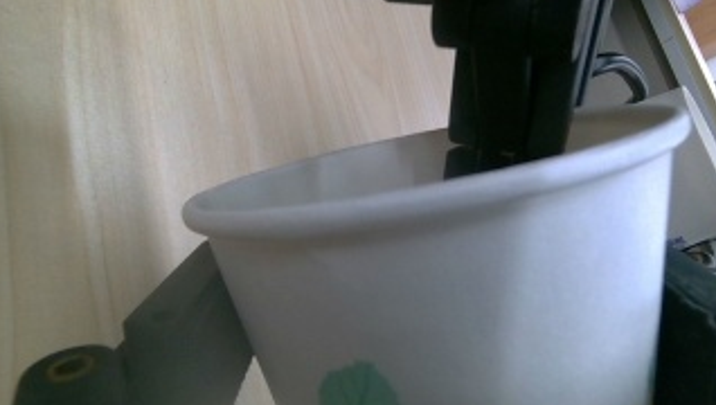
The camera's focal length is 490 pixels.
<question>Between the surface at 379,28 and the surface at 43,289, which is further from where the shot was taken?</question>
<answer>the surface at 379,28</answer>
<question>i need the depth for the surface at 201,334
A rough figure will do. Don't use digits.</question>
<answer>sixty-eight millimetres</answer>
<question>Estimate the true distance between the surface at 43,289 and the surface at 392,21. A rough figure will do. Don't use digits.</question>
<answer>two hundred seventy-eight millimetres</answer>
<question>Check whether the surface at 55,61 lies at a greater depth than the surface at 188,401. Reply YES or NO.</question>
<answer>YES</answer>
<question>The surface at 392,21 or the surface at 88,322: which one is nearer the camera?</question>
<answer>the surface at 88,322</answer>
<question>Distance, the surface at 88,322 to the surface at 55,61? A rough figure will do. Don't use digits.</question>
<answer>eighty-nine millimetres</answer>
